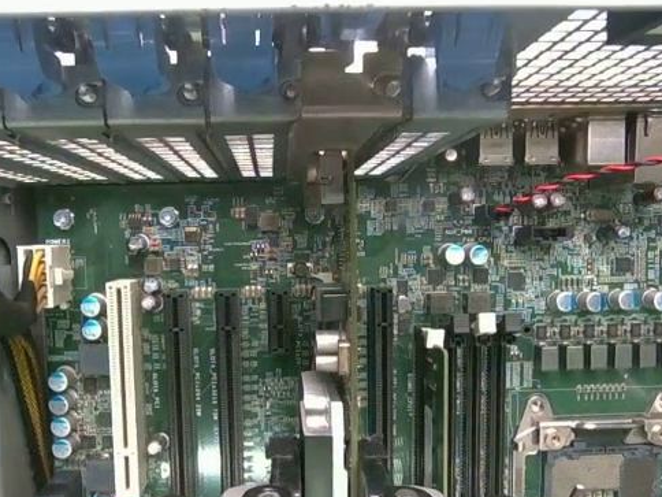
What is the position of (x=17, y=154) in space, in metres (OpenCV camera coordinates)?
(-0.081, -0.025, 0.134)

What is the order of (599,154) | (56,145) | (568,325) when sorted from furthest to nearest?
(568,325) > (599,154) > (56,145)

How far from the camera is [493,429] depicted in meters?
0.23

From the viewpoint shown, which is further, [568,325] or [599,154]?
[568,325]

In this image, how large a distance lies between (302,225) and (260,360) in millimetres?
58

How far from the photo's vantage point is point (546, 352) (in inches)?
8.80

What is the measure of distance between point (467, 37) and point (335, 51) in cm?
2.6

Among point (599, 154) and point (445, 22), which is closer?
point (445, 22)

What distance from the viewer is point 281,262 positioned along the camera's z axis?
218mm

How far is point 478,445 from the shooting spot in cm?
22.6

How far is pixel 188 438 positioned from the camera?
0.700 feet

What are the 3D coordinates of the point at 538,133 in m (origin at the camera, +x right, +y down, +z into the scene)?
(0.077, -0.043, 0.209)

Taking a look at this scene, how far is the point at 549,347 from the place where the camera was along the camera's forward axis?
226mm

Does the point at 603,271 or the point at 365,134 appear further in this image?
the point at 603,271

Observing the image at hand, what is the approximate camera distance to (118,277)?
0.21 m

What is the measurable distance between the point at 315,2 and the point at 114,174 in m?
0.14

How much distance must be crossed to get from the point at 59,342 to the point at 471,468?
0.585 ft

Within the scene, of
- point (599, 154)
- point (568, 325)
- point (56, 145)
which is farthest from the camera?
point (568, 325)

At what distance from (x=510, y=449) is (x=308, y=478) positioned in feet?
0.42

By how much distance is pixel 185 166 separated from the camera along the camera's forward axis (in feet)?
0.56

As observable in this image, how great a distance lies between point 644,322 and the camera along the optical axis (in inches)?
9.22

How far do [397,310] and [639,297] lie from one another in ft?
0.34

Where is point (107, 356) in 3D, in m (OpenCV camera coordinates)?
(-0.089, 0.043, 0.206)
